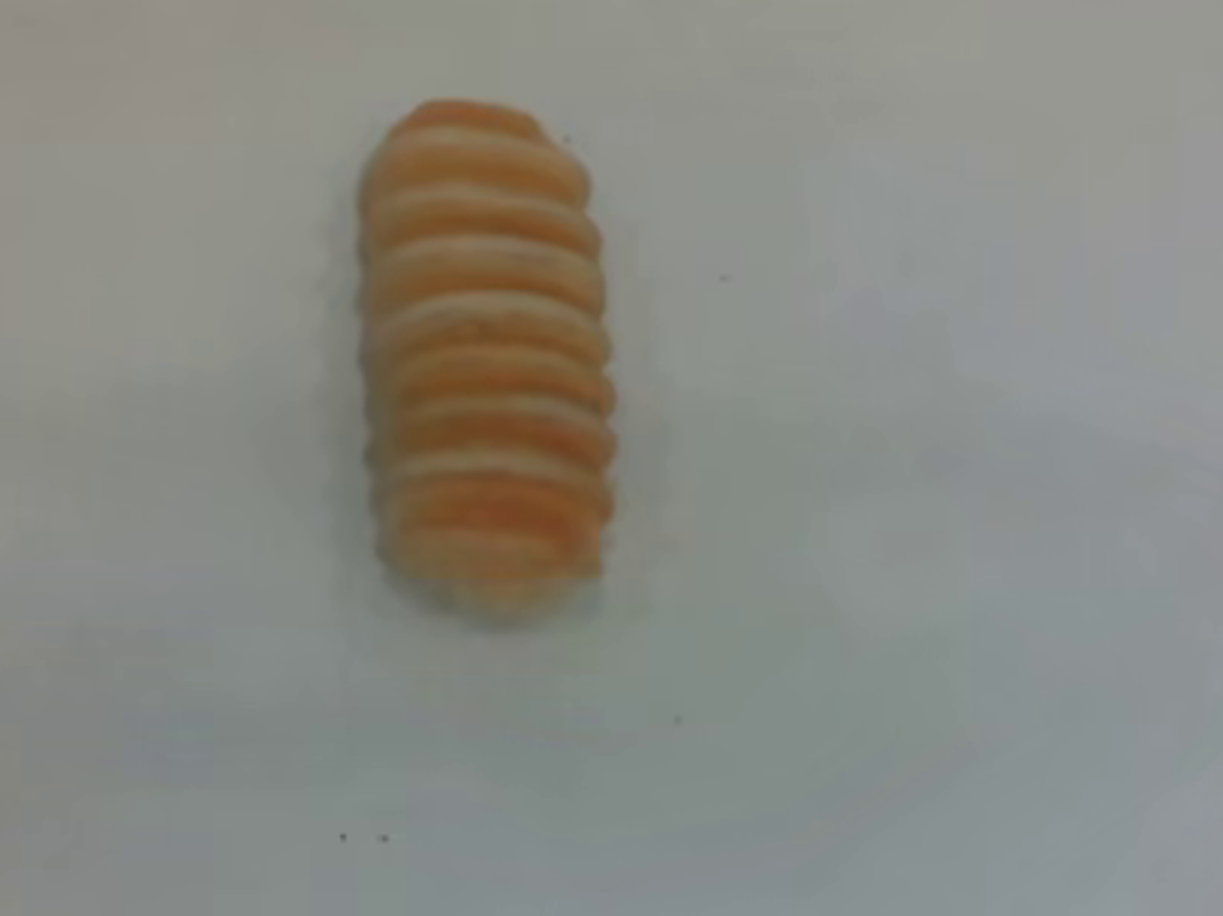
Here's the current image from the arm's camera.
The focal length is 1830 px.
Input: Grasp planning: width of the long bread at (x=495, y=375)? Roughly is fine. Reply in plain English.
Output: Edge to edge, the long bread at (x=495, y=375) spans 64 millimeters.
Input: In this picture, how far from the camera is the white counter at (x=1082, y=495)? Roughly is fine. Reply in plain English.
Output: Along the camera's viewing axis, the white counter at (x=1082, y=495) is 500 millimeters out.
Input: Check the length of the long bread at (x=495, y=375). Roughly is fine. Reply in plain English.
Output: The physical length of the long bread at (x=495, y=375) comes to roughly 144 millimeters.
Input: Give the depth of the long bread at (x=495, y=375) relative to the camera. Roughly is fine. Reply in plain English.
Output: The long bread at (x=495, y=375) is at a depth of 456 millimeters.
